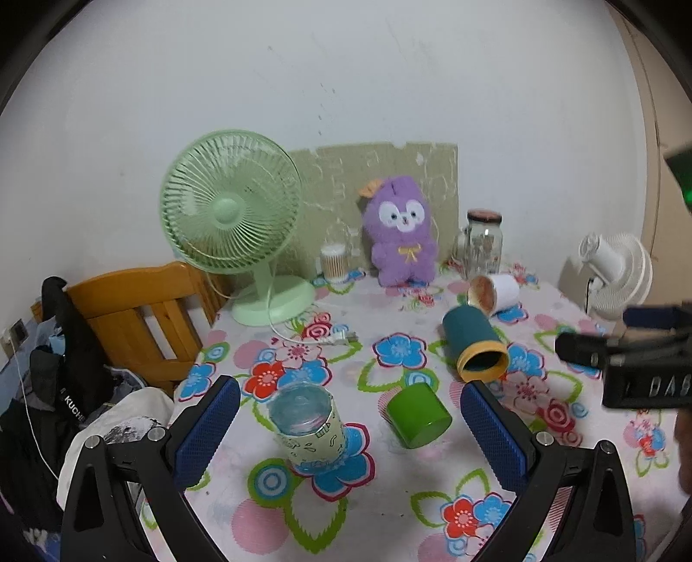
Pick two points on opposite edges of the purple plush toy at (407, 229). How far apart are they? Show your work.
True span ≈ 12.0 cm
Edges: (371, 238), (430, 225)
Span in pixels = √((430 − 371)² + (238 − 225)²) = 60 px
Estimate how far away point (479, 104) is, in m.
0.44
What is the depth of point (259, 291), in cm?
48.8
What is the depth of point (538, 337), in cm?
33.6
